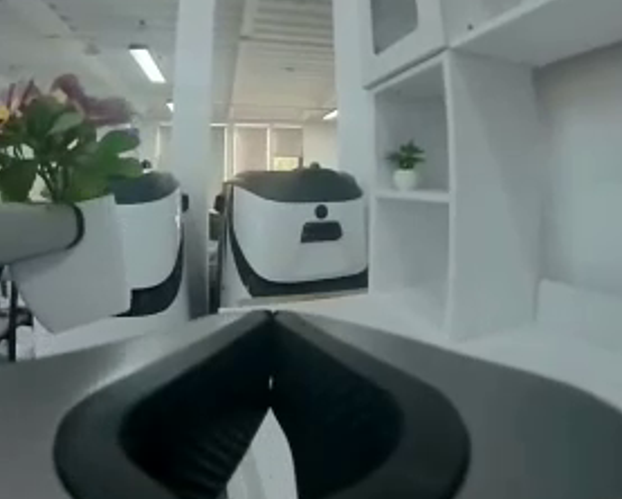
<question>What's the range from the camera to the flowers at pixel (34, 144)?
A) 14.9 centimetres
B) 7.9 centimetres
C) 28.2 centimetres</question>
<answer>A</answer>
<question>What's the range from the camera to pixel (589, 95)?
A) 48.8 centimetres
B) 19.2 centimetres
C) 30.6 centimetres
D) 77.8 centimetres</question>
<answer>A</answer>
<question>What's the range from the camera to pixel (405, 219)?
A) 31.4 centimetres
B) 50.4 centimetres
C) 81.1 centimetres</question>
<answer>C</answer>
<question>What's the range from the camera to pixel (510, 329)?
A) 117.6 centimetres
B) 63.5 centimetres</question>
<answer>B</answer>
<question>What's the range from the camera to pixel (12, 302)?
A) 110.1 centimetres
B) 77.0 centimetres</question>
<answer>A</answer>
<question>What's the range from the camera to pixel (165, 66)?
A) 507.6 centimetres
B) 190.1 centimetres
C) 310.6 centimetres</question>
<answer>C</answer>
